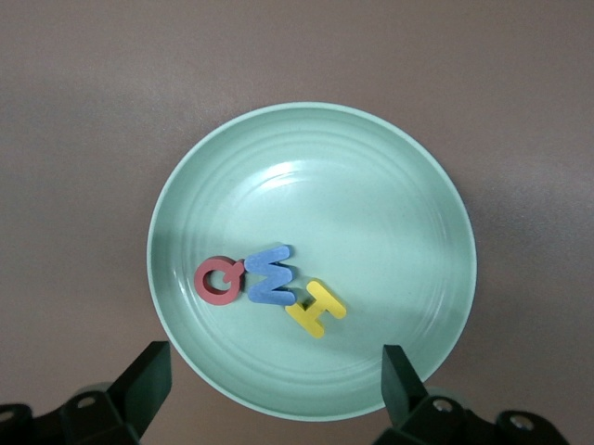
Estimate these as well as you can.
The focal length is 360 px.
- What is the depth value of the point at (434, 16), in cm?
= 21.1
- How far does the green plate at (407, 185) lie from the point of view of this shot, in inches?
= 8.6
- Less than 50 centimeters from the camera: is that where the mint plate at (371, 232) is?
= Yes
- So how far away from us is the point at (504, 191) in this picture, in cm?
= 22.3
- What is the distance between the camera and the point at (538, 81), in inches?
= 8.3
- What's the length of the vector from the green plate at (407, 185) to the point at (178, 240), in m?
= 0.150
